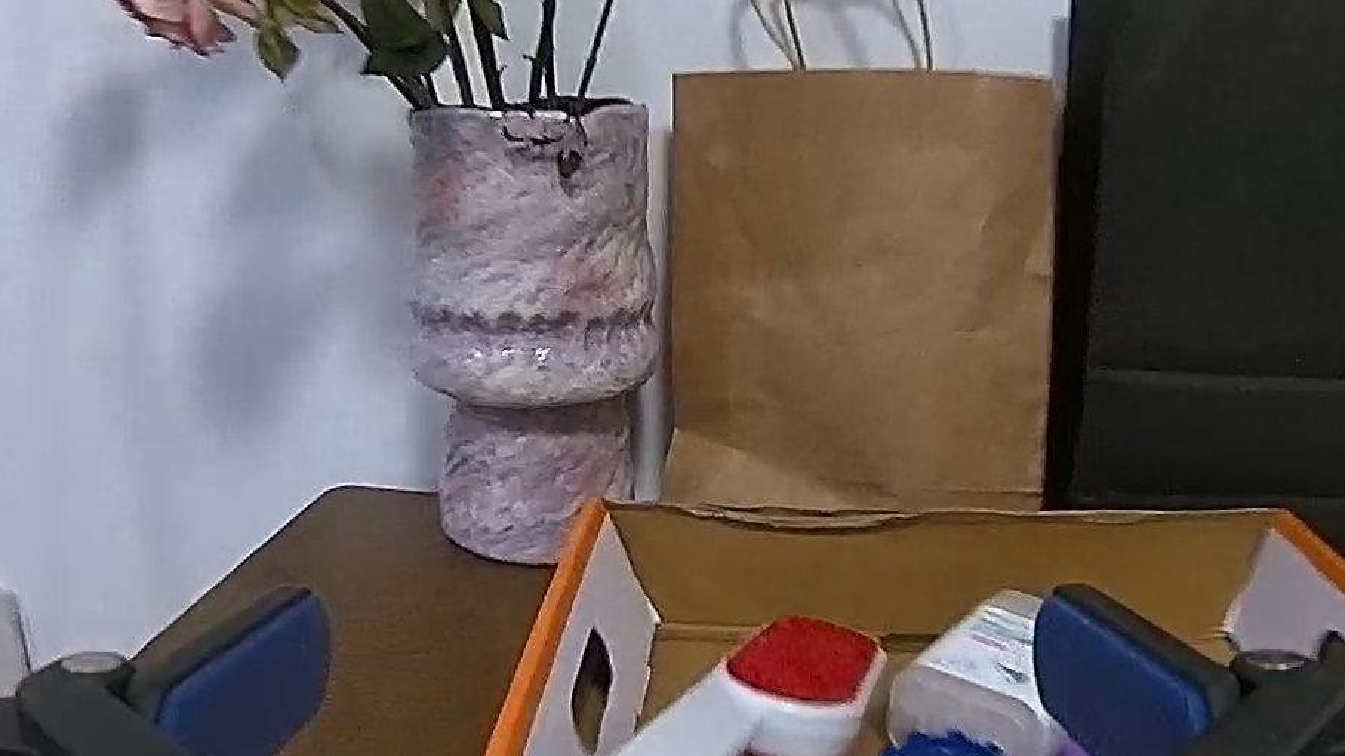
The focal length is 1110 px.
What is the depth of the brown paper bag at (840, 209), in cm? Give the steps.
Physical size ≈ 20.3 cm
Opposite edges: (672, 205), (1051, 214)
Size in the image = √((1051 − 672)² + (214 − 205)²) = 379 px
Depth = focal length × physical size / size in the image = 1110 × 20.3 / 379 = 59.5 cm
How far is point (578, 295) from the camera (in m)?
0.538
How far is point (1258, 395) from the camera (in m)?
0.500
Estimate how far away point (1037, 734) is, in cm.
37.0
